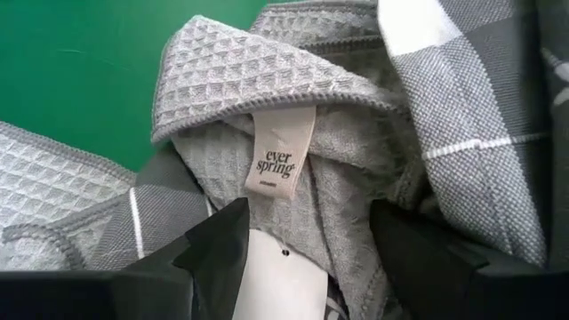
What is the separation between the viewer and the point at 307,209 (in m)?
0.112

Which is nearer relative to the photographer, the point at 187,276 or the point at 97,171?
the point at 187,276

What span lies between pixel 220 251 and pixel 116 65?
14.2 centimetres

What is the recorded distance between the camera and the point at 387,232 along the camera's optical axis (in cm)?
9.5

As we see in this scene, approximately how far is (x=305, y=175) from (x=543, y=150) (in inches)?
2.75

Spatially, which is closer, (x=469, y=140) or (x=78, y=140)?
(x=469, y=140)

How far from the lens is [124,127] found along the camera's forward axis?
149 mm

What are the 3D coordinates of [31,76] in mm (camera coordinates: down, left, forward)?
(-45, 137, 152)

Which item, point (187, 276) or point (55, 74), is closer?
point (187, 276)

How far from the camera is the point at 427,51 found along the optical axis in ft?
0.252

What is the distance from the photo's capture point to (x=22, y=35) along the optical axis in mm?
160

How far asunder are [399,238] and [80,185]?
14.2 cm

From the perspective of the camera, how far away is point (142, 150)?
146mm

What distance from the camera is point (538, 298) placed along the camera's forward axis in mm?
45

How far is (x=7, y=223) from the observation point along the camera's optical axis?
12.4cm

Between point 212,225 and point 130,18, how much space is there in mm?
157

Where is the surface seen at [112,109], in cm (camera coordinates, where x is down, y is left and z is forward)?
(-2.7, 9.3, 15.2)

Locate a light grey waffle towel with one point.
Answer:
(232, 80)
